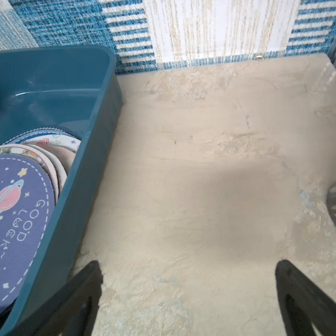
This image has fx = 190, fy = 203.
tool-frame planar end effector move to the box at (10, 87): 32.1 cm to the left / 5.7 cm up
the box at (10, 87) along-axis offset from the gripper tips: 29.4 cm
